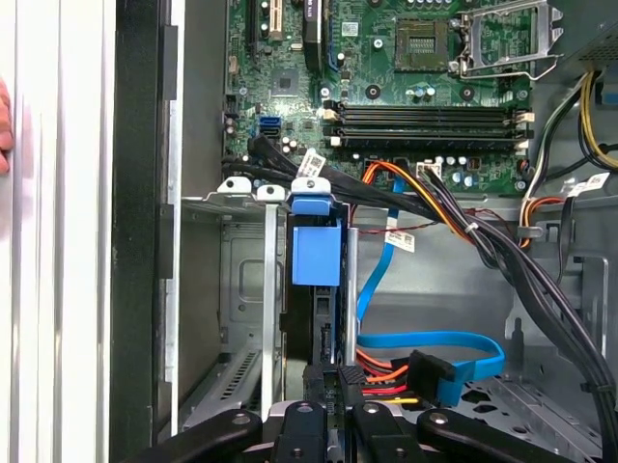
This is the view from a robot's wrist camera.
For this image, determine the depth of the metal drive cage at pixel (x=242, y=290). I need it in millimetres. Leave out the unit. 324
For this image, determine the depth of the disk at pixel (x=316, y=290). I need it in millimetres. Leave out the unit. 176
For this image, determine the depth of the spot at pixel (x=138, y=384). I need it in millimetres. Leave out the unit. 158
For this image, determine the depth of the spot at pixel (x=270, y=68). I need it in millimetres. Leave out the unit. 312
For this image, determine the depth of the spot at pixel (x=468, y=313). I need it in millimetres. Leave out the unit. 323
